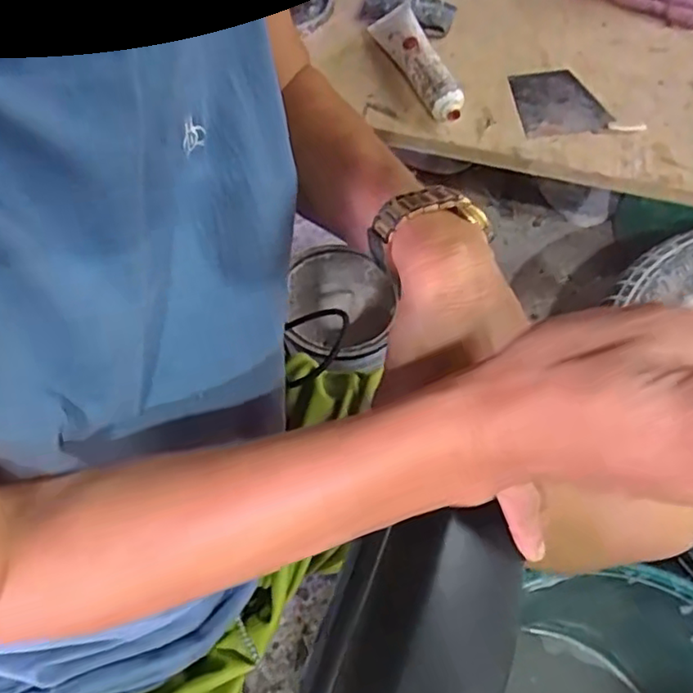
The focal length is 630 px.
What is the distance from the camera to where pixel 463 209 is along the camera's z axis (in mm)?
330

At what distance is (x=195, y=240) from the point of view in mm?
340

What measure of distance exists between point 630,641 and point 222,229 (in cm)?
53.4

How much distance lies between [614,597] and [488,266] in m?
0.38

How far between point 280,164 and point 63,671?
330mm

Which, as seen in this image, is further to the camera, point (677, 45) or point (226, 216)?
point (677, 45)

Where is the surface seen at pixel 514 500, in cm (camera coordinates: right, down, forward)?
(8.0, 7.3, 29.9)

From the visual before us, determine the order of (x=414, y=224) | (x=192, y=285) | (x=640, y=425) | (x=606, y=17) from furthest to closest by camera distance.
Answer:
(x=606, y=17)
(x=192, y=285)
(x=414, y=224)
(x=640, y=425)

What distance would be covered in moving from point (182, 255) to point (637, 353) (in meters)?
0.24

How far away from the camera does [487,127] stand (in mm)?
659

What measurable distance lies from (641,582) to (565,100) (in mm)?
494

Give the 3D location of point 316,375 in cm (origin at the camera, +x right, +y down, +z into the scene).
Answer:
(-2.5, 2.4, 52.3)

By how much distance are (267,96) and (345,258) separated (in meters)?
0.56

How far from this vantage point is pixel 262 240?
1.159 feet

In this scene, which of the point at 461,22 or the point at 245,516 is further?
the point at 461,22

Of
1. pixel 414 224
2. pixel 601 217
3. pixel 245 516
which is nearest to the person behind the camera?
pixel 245 516

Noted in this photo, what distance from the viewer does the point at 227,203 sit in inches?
13.37

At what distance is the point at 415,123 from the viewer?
26.33 inches

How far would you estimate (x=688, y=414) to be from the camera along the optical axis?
174 millimetres

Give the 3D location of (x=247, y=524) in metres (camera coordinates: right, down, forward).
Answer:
(-0.038, 0.069, 0.241)

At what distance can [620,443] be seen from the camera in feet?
0.61

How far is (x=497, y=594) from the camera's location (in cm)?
31.4

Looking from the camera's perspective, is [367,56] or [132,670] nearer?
[132,670]
